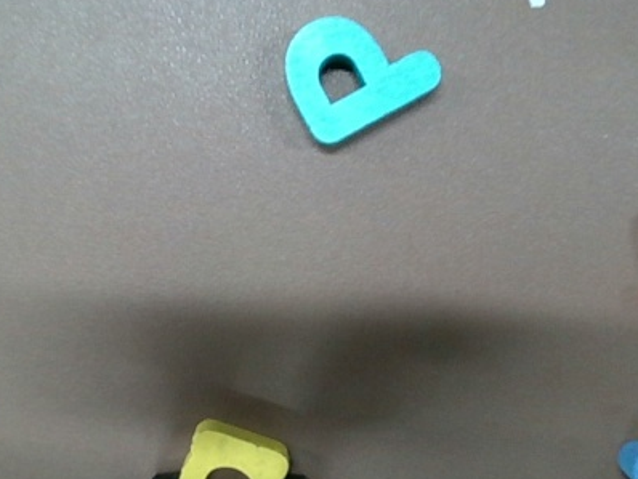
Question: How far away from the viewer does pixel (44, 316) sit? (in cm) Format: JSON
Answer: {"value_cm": 14.5}

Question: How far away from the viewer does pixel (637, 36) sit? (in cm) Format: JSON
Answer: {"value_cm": 14.9}

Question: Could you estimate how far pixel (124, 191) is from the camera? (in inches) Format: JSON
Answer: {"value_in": 5.7}

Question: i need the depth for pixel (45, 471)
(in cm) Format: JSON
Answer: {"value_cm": 14.8}

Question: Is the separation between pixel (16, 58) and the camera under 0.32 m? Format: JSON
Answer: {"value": true}

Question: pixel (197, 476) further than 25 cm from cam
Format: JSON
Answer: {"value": false}

